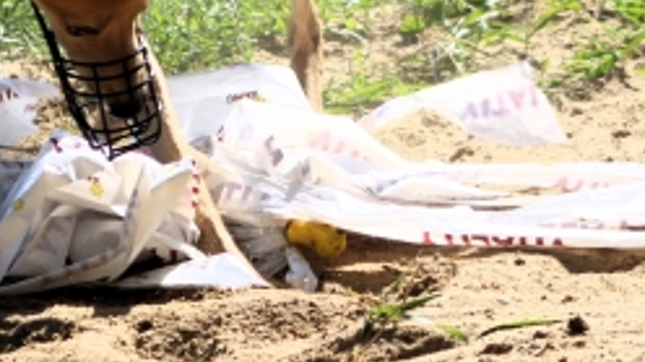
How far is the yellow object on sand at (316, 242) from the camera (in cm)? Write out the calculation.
Edges: (286, 225), (345, 251)
Physical size: about 14.3 cm
Size in pixels = sqrt((345 - 286)^2 + (251 - 225)^2) = 64 px
Focal length: about 4240 px
Distance from the camera = focal length * physical size / size in pixels = 4240 * 14.3 / 64 = 947.4 cm
